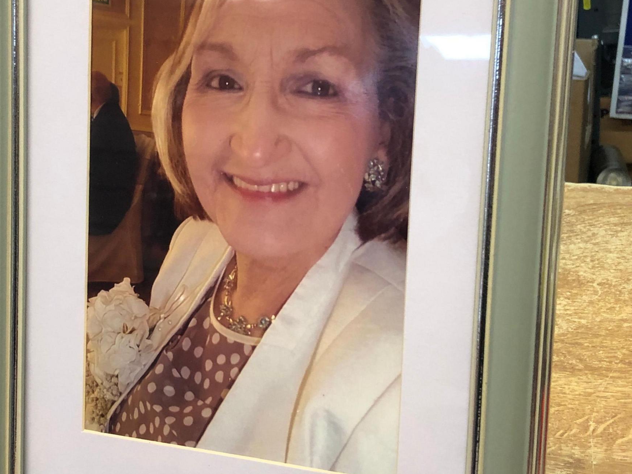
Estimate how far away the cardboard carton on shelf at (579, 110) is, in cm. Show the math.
Endpoints: (588, 38), (575, 182)
Actual span ≈ 29.7 cm
Span in pixels = √((588 − 575)² + (182 − 38)²) = 145 px
Focal length ≈ 880 px
Distance = focal length × actual span / span in pixels = 880 × 29.7 / 145 = 180.2 cm
